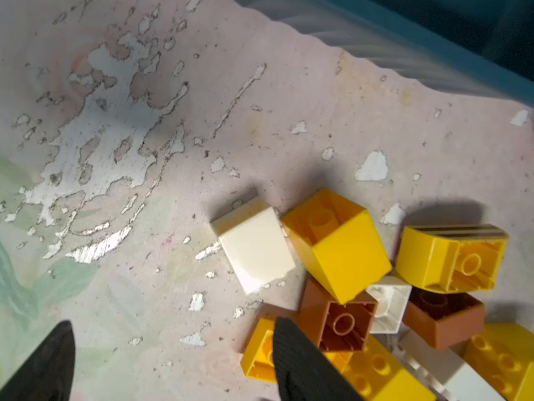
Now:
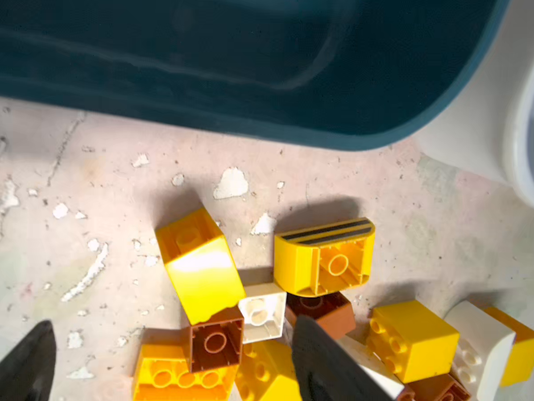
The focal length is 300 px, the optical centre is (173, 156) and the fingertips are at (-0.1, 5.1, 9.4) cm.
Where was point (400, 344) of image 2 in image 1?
[513, 361]
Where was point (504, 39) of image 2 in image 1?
out of view
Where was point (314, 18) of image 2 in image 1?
[482, 18]
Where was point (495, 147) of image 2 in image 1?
out of view
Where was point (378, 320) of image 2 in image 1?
[484, 336]
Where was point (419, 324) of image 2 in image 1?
[529, 345]
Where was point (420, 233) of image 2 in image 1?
[532, 252]
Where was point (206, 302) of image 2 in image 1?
[349, 278]
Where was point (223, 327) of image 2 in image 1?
[353, 310]
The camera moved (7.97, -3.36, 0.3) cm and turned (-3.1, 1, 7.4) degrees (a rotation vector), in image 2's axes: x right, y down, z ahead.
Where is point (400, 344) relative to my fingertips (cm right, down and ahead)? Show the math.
Same point in image 1: (513, 361)
Lens distortion: small
Without the rotation = (513, 361) rotated by (3.1, -1, -7.4) degrees = (513, 292)
Parallax in x = 513 - 400 = 113 px
Pixels from centre = 513 - 173 = 340 px
Depth = (focal length * move right - pixels from centre * move ahead) / parallax = (300 * 7.97 - 340 * 0.3) / 113 = (2391 - 102) / 113 = 2289 / 113 = 20.3 cm
Right of the camera ≈ 15.4 cm
Down from the camera ≈ 11.8 cm
Offset = (right, down, depth) - fingertips = (15.4, 11.8, 20.3) - (-0.1, 5.1, 9.4) = (15.5, 6.7, 10.9) cm
Would the fingertips close on that exact spot? no
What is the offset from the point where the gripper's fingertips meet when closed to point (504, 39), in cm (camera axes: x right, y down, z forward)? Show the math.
Same point in image 1: out of view, so can't triangulate
Depth by eye ≈ 12.4 cm
Right of the camera ≈ 13.7 cm
Down from the camera ≈ -4.6 cm
Offset = (right, down, depth) - fingertips = (13.7, -4.6, 12.4) - (-0.1, 5.1, 9.4) = (13.8, -9.7, 3.0) cm
Would the fingertips close on that exact spot? no
